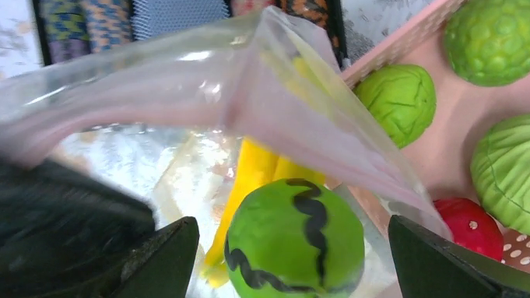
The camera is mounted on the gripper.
Distance between end-effector fingertips and the striped green fruit at (280,216) (cm)?
=> Approx. 1.6 centimeters.
Distance between end-effector fingertips and the pink basket at (459,138) (cm)?
=> Approx. 23.1 centimeters.
